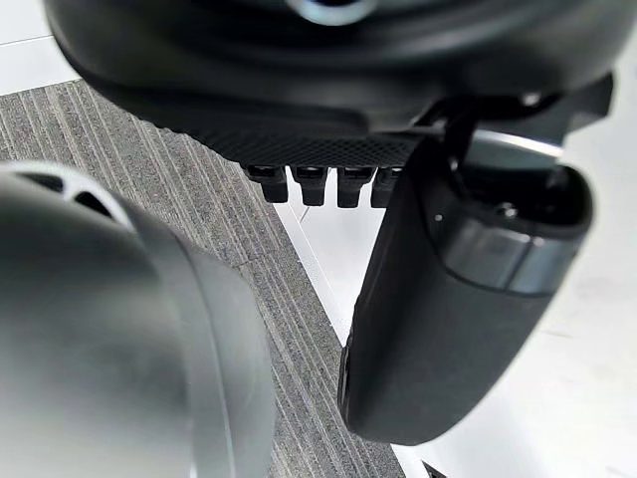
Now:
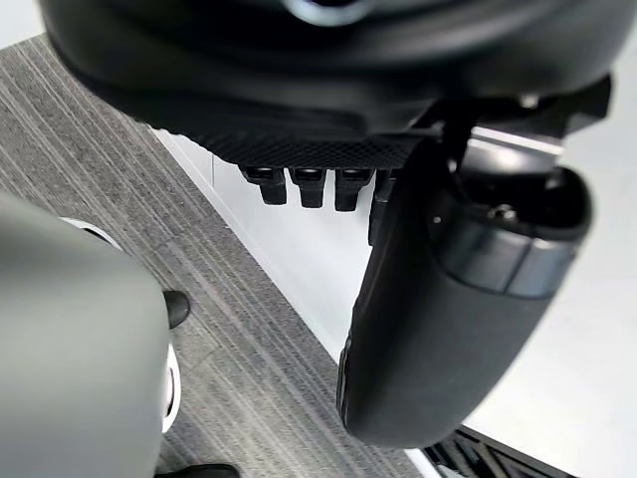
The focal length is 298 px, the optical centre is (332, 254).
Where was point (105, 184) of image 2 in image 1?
[198, 201]
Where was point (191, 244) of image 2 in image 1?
[262, 271]
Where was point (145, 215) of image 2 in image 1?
[227, 236]
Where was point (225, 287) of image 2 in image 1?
[284, 321]
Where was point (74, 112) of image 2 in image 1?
hidden
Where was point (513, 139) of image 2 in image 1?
moved
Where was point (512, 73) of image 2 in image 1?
on the gripper
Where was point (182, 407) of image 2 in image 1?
hidden
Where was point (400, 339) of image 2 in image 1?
on the gripper
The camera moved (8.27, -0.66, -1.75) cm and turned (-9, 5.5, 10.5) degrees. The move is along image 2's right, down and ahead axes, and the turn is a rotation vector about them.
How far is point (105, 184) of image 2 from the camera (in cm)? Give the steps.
Match in image 1: (198, 201)
Lens distortion: small
Without the rotation = (198, 201) rotated by (9, -5.5, -10.5) degrees = (144, 178)
Disparity in x = 144 - 105 = 39 px
Pixels from centre = 144 - 332 = -188 px
Depth = (focal length * move right - pixels from centre * move ahead) / disparity = (298 * 8.27 - (-188) * (-1.75)) / 39 = (2464.46 - 329) / 39 = 2135.46 / 39 = 54.8 cm
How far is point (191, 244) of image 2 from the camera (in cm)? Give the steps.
Match in image 1: (262, 271)
Lens distortion: small
Without the rotation = (262, 271) rotated by (9, -5.5, -10.5) degrees = (231, 240)
Disparity in x = 231 - 191 = 40 px
Pixels from centre = 231 - 332 = -101 px
Depth = (focal length * move right - pixels from centre * move ahead) / disparity = (298 * 8.27 - (-101) * (-1.75)) / 40 = (2464.46 - 176.75) / 40 = 2287.71 / 40 = 57.2 cm
